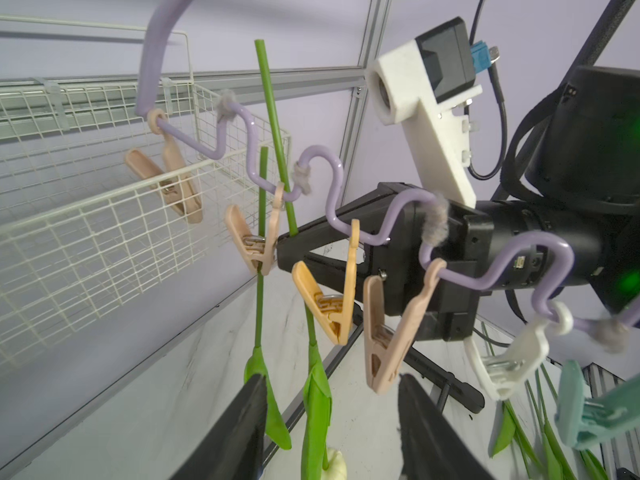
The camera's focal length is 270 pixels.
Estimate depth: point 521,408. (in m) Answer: ~0.496 m
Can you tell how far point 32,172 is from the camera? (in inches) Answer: ~10.1 in
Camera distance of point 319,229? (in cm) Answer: ~15.5 cm
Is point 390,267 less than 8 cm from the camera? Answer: No
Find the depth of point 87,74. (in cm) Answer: ~25.4 cm
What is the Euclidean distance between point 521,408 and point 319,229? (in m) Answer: ~0.600 m
